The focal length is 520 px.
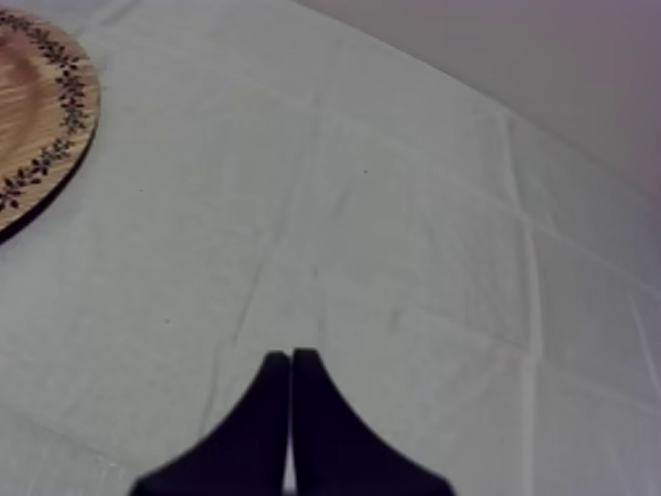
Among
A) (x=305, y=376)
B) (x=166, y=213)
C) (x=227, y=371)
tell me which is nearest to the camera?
(x=305, y=376)

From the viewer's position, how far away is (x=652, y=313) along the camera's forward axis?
0.488 meters

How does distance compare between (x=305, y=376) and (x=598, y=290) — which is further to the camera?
(x=598, y=290)

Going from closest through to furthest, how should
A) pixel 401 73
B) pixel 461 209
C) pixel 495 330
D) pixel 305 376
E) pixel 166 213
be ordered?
pixel 305 376, pixel 166 213, pixel 495 330, pixel 461 209, pixel 401 73

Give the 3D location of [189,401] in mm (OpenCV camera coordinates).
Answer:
(-73, 80, 250)

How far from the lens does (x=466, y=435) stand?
307mm

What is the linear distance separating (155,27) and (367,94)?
218 mm

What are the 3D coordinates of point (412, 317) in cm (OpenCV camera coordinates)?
(5.6, 4.7, 34.7)

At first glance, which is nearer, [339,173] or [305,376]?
[305,376]

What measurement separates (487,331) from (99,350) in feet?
0.880

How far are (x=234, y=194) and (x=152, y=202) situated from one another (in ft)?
0.192

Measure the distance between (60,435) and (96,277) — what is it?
95 millimetres

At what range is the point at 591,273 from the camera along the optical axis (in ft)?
1.552

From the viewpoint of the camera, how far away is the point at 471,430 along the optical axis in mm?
311

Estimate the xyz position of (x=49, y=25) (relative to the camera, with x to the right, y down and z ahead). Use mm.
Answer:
(-242, -194, 366)

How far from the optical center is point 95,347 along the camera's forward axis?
246 millimetres

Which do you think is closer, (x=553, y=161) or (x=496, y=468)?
(x=496, y=468)

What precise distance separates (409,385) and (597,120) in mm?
494

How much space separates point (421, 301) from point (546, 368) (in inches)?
4.77

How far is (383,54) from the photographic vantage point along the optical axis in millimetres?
552

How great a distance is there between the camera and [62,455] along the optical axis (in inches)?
8.11

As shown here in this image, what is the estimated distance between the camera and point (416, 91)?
1.754 ft

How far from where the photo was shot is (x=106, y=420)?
8.91 inches
